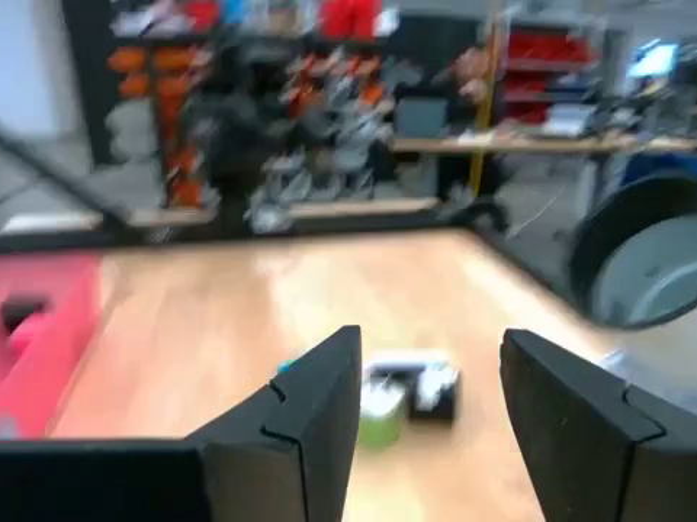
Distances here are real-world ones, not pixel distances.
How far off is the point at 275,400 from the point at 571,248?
28.3 cm

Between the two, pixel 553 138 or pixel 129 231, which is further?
pixel 553 138

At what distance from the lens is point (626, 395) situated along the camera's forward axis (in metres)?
0.066

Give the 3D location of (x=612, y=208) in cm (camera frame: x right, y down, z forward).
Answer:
(17.4, -3.5, 29.6)

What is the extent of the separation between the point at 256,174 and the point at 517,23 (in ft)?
15.195

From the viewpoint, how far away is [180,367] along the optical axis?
41.9 cm

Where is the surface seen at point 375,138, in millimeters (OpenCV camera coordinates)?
(131, -577, 2210)

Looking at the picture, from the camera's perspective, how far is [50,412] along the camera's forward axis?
0.355m

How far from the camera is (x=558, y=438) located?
75mm

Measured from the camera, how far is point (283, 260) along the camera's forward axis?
0.650 meters

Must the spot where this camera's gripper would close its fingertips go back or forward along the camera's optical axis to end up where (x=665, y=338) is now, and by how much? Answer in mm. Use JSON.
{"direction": "forward", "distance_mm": 125}

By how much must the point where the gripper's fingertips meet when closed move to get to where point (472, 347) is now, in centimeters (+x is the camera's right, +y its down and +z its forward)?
(10.1, 6.4, 33.4)

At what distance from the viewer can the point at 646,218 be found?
296 millimetres

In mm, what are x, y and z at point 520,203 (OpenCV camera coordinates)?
(1347, -448, 3572)

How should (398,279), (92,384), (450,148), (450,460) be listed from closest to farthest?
(450,460), (92,384), (398,279), (450,148)

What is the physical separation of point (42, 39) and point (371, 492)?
5.020 m

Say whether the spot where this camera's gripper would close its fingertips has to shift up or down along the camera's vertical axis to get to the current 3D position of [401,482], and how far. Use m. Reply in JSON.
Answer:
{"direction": "down", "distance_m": 0.122}

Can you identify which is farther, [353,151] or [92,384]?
[353,151]

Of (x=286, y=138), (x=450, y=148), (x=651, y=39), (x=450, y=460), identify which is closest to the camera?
(x=450, y=460)

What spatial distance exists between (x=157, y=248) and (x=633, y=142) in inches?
104.45

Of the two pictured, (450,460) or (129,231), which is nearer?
(450,460)

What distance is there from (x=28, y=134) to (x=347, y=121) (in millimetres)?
3576

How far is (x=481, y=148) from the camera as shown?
2216 mm

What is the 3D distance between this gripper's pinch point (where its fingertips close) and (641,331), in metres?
0.186

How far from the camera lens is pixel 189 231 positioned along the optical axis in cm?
69.4

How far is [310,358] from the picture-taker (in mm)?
86

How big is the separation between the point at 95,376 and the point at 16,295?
0.138 meters
